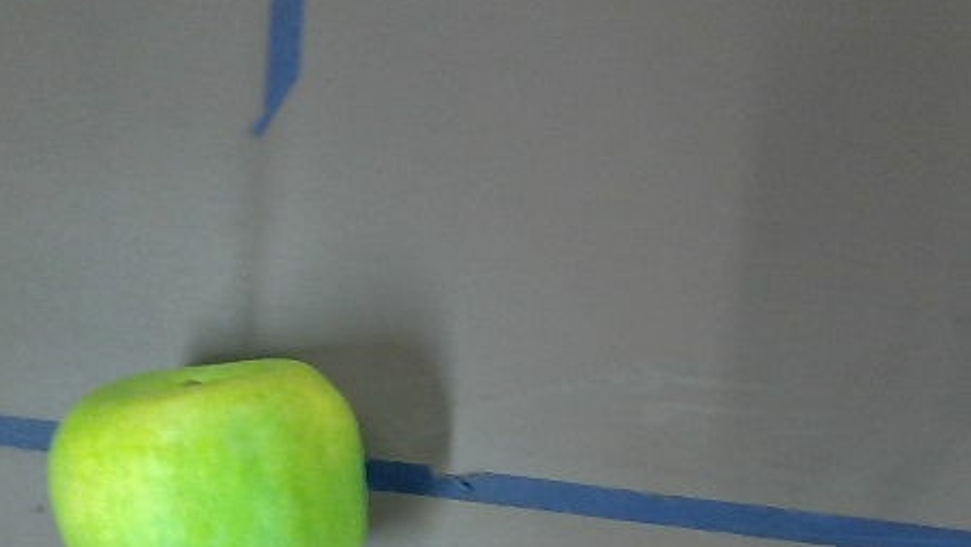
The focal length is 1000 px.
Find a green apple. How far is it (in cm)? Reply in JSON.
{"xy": [211, 481], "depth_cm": 25.2}
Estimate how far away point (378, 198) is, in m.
0.300
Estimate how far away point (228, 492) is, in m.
0.253
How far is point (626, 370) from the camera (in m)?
0.303
